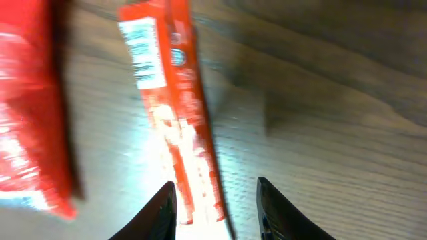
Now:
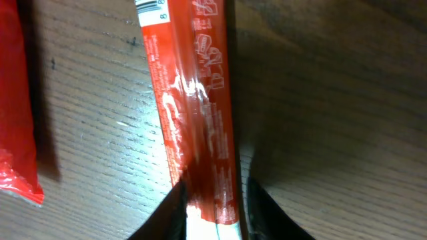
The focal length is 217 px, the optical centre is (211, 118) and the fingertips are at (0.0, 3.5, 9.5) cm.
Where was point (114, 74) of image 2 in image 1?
[123, 119]
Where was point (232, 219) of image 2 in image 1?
[219, 217]
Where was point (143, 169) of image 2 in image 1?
[148, 186]
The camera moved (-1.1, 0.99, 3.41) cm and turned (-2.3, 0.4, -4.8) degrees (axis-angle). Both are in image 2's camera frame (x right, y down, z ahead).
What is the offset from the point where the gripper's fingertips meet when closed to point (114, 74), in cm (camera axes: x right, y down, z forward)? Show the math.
In image 1: (123, 119)
Lens distortion: small
Without the rotation = (123, 119) rotated by (2.3, -0.4, 4.8) degrees = (122, 103)
Shift in y = 103 − 74 = 29 px
Pixels from centre = 103 − 118 = -15 px
Depth = (focal length × move down − pixels from centre × move ahead) / shift = (217 × 0.99 − (-15) × 3.41) / 29 = (214.83 − (-51.15)) / 29 = 265.98 / 29 = 9.2 cm
Right of the camera = (x − centre x) × depth / focal length = (114 − 211) × 9.2 / 217 = -4.1 cm
Down from the camera = (y − centre y) × depth / focal length = (74 − 118) × 9.2 / 217 = -1.9 cm
Offset = (right, down, depth) − fingertips = (-4.1, -1.9, 9.2) − (0.0, 3.5, 9.5) = (-4.1, -5.4, -0.3) cm
Between the fingers? no
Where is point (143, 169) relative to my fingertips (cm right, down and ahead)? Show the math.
In image 1: (148, 186)
Lens distortion: small
Without the rotation = (148, 186) rotated by (2.3, -0.4, 4.8) degrees = (142, 171)
Shift in y = 171 − 169 = 2 px, too small to triangulate
Depth ≈ 10.3 cm
Right of the camera = (x − centre x) × depth / focal length = (143 − 211) × 10.3 / 217 = -3.2 cm
Down from the camera = (y − centre y) × depth / focal length = (169 − 118) × 10.3 / 217 = 2.4 cm
Offset = (right, down, depth) − fingertips = (-3.2, 2.4, 10.3) − (0.0, 3.5, 9.5) = (-3.2, -1.1, 0.8) cm
Between the fingers? maybe
